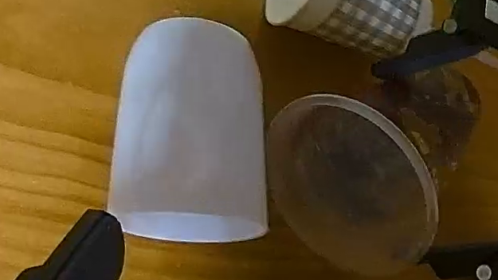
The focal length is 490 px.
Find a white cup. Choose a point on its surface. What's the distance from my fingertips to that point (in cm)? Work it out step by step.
Where the fingertips would meet: at (320, 200), depth: about 13.1 cm
White cup: at (186, 179), depth: about 17.0 cm
Ahead = object depth - fingertip depth = 17.0 - 13.1 = 3.9 cm
Right of the fingertips: about -4.9 cm
Down from the fingertips: about 0.4 cm
Straight-line distance = sqrt(ahead^2 + right^2 + down^2) = sqrt(3.9^2 + (-4.9)^2 + 0.4^2) = 6.3 cm
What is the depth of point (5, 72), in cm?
19.9
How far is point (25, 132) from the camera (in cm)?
19.4
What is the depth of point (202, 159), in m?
0.177
